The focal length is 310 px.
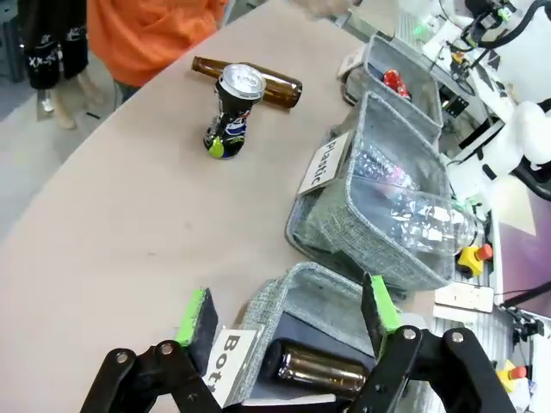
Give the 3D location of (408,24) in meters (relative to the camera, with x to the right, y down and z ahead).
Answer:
(0.923, -1.310, 1.780)

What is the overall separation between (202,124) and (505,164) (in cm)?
81.3

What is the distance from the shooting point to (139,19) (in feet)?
1.638

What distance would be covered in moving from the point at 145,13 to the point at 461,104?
1804mm

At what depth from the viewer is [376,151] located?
55.4 cm

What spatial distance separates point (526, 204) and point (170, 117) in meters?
1.213

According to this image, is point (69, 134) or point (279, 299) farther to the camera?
point (69, 134)

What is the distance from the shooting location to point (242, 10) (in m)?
2.333

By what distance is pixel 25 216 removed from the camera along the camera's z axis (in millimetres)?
287

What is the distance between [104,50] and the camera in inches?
21.49

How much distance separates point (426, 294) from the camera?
0.476m

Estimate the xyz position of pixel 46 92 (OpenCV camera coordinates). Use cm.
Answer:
(-112.8, -58.2, 115.2)

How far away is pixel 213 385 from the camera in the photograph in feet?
0.874

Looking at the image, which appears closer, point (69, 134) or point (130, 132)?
point (130, 132)

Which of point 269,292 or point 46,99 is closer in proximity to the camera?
point 269,292

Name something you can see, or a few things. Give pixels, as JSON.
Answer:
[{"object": "brown glass bottle", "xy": [320, 371]}, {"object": "grey basket", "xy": [297, 288]}]

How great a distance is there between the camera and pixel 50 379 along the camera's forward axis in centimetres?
22.6

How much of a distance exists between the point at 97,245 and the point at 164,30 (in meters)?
0.479
